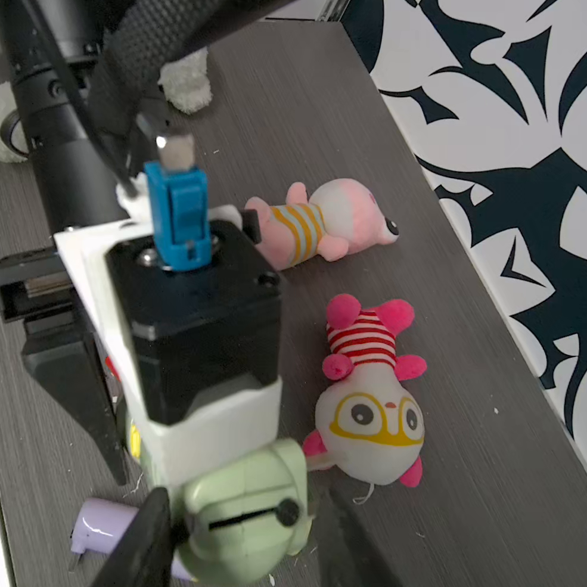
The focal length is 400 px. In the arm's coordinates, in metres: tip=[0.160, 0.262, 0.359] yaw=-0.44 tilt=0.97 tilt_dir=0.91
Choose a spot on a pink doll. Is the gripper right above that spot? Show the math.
Pink doll: pixel (329, 224)
Where the gripper would land: (255, 505)
Offset right in the picture ≈ 0.180 m
Offset up in the picture ≈ 0.288 m
Picture right, in the arm's axes = (cos(yaw), sin(yaw)) = (cos(-0.44), sin(-0.44)) = (0.905, -0.426)
Picture up, in the arm's axes = (-sin(yaw), cos(yaw)) = (0.426, 0.905)
Move = offset right · picture right + offset up · picture up = 0.180 · (0.905, -0.426) + 0.288 · (0.426, 0.905) = (0.286, 0.184) m
Target = tip + move = (0.160, 0.262) + (0.286, 0.184) = (0.446, 0.446) m
Length of the move = √(0.286² + 0.184²) = 0.340 m
Lined up (within 0.02 m)? 0.340 ≥ 0.02, so no
